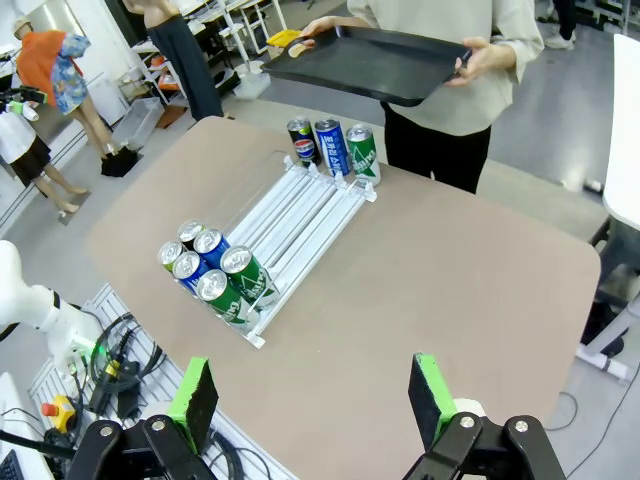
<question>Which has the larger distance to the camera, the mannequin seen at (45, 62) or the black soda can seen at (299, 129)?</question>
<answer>the mannequin</answer>
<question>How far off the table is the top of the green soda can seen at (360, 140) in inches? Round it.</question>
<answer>approx. 5 in</answer>
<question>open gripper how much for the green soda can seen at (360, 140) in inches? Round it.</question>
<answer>approx. 2 in</answer>
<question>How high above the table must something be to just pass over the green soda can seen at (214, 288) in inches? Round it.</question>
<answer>approx. 6 in</answer>
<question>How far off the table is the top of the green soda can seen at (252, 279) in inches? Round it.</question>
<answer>approx. 6 in</answer>
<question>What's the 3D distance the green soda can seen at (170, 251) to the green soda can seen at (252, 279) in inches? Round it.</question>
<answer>approx. 7 in</answer>
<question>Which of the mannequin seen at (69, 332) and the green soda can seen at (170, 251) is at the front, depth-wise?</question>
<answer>the green soda can</answer>
